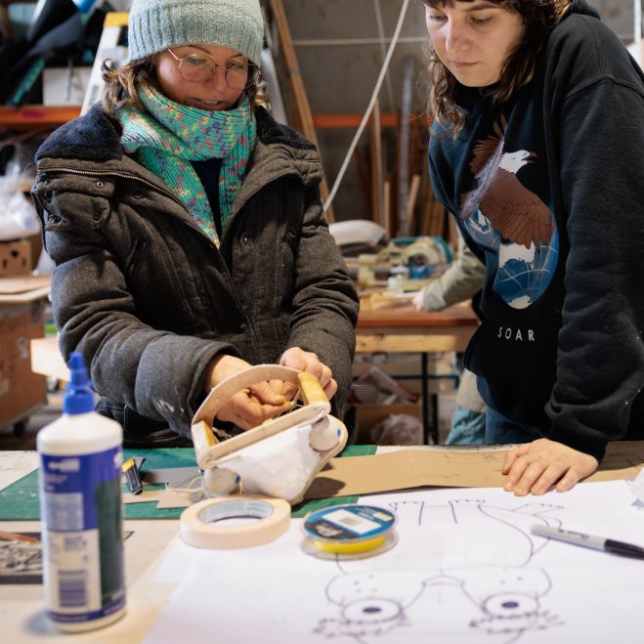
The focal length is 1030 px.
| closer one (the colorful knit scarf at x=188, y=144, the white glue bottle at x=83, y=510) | the white glue bottle |
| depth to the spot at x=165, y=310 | 1.3 metres |
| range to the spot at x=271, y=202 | 1.4 metres |
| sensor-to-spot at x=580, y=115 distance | 1.2 metres |
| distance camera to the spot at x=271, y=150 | 1.4 metres |
